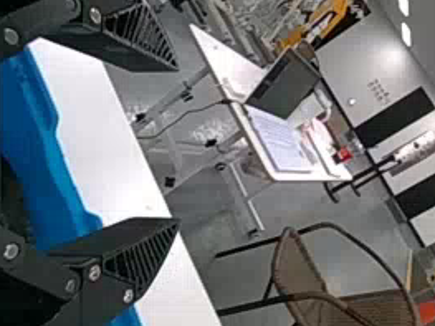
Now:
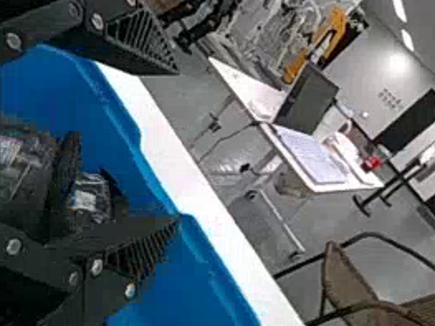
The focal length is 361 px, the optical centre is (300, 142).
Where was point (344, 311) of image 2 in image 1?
[288, 298]
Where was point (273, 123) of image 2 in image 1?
[246, 103]
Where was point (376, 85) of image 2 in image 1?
[367, 74]
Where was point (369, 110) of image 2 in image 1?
[357, 97]
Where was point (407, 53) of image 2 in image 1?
[403, 48]
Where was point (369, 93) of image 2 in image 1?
[359, 81]
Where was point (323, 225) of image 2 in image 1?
[287, 208]
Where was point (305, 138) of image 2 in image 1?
[277, 122]
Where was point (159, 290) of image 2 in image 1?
hidden
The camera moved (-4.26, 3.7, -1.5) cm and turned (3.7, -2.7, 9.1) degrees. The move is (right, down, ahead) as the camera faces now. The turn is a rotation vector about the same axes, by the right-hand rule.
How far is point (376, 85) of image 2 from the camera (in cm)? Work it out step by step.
Match in image 1: (367, 74)
Lens distortion: small
Without the rotation = (367, 74) rotated by (-3.7, 2.7, -9.1) degrees = (374, 86)
Parallax in x = 374 - 376 = -2 px, too small to triangulate
Depth ≈ 858.4 cm
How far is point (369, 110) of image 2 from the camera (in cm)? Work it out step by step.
Match in image 1: (357, 97)
Lens distortion: small
Without the rotation = (357, 97) rotated by (-3.7, 2.7, -9.1) degrees = (368, 110)
Parallax in x = 368 - 369 = -1 px, too small to triangulate
Depth ≈ 868.7 cm
